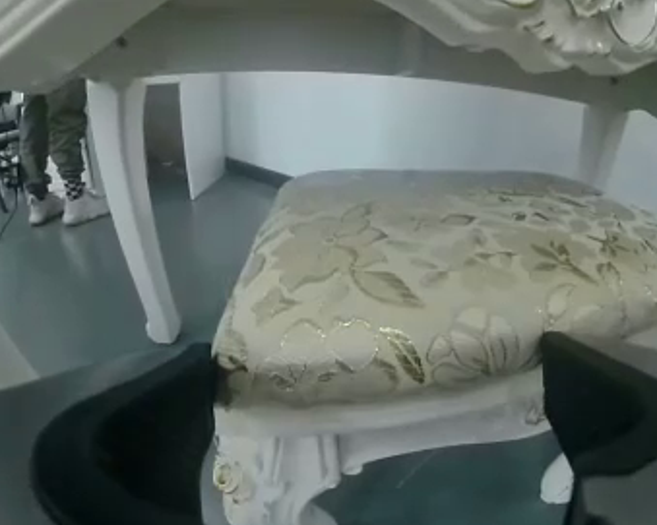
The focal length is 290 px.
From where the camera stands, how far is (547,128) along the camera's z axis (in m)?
0.642

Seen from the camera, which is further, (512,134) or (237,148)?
(237,148)

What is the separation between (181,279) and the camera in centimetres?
89.8

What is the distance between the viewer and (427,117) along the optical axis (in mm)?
896

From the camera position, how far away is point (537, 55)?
9.3 centimetres

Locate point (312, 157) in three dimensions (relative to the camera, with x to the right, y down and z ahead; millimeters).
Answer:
(-84, -502, 1354)

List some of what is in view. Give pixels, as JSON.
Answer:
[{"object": "stool", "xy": [431, 276]}]

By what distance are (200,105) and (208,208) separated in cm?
61.2

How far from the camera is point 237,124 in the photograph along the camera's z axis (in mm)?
1727

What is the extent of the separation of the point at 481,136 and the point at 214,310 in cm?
95.1

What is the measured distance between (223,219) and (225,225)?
6.7 cm

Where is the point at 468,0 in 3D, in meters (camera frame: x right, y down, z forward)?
(0.052, -0.102, 0.077)

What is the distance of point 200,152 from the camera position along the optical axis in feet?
5.079

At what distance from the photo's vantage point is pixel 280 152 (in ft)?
4.982

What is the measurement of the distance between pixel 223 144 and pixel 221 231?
96.3 cm

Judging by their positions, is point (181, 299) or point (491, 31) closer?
point (491, 31)

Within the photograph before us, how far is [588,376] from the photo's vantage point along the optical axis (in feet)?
0.194

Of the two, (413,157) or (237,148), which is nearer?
(413,157)
